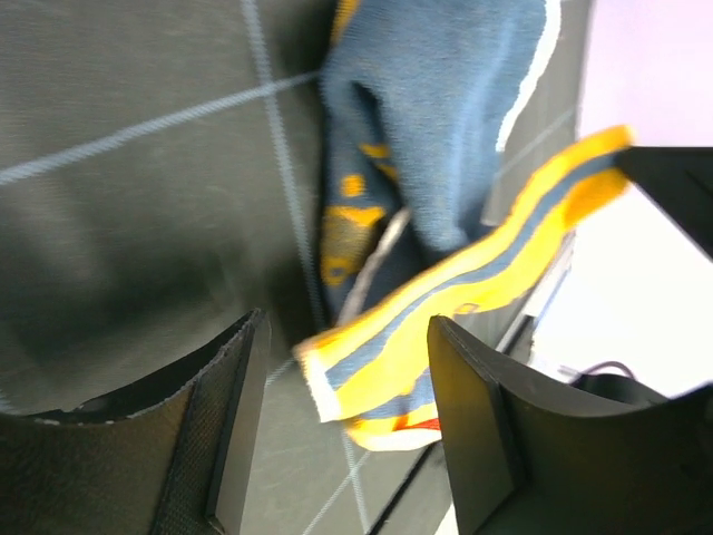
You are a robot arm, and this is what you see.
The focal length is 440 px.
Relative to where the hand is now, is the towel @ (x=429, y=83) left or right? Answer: right
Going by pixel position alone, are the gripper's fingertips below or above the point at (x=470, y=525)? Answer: above
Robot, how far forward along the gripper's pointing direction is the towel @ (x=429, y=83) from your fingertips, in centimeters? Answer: 5.6
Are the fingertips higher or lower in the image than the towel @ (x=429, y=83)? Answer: lower
